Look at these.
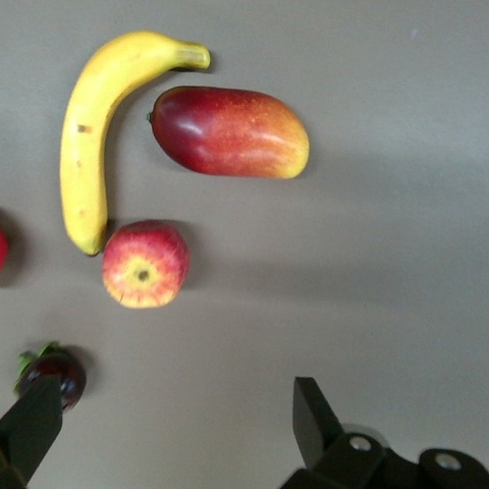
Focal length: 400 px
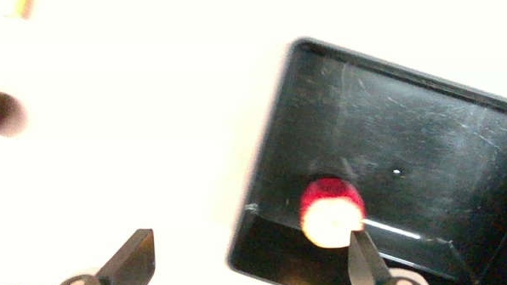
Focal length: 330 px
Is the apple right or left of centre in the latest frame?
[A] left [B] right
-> [B]
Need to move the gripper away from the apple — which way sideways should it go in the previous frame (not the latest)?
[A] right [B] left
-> [A]
